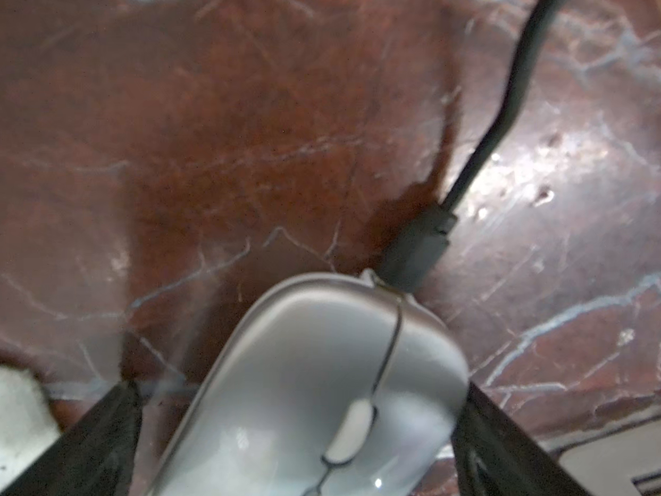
Q: What's the z-distance of the plugged-in wireless mouse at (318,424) from the camera?
A: 0.071 metres
Q: Could you tell me how far to the left or right the plugged-in wireless mouse is from the fingers?
A: 0.005 metres right
